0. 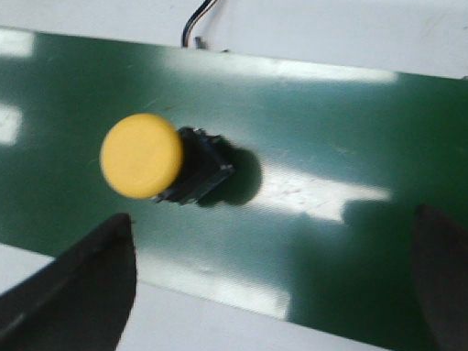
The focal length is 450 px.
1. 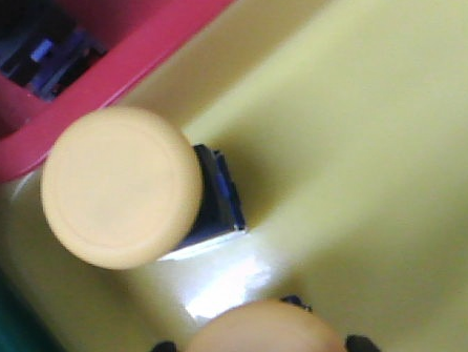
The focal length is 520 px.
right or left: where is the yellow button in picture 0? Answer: Left
